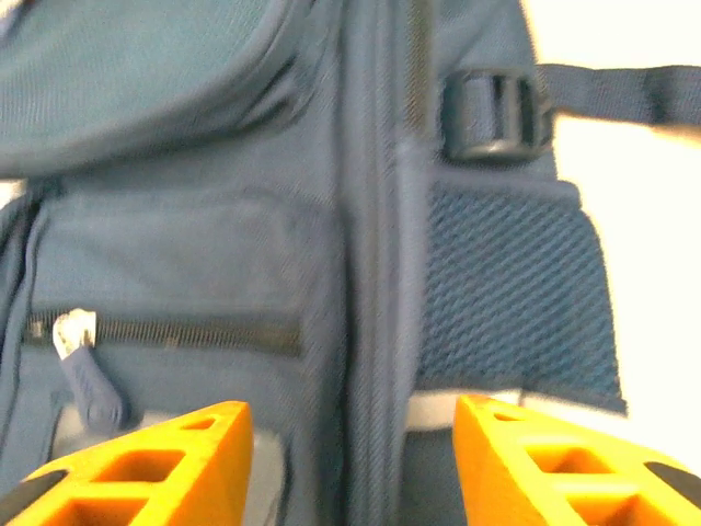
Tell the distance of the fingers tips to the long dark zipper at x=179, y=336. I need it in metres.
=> 0.068 m
